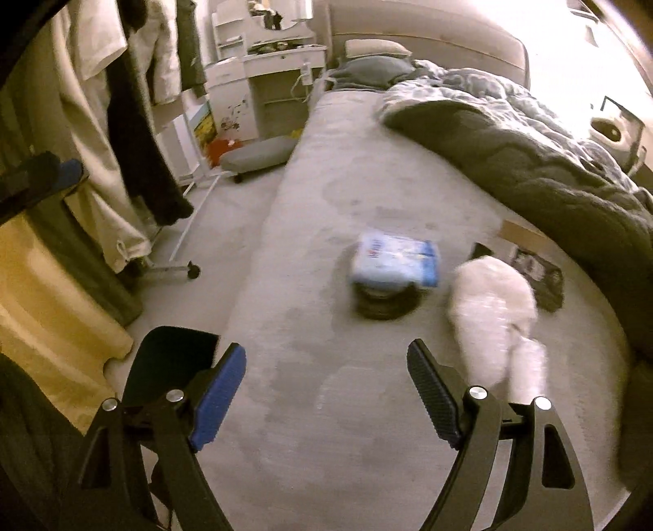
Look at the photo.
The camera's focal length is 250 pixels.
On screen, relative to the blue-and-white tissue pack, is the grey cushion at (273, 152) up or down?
up
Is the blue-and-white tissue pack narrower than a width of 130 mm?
Yes.
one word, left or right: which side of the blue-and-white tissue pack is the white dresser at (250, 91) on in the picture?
left
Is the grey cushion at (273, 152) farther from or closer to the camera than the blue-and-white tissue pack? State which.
farther
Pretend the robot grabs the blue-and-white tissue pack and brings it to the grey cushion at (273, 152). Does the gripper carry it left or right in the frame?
left
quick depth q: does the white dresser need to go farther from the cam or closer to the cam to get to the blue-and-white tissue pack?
closer
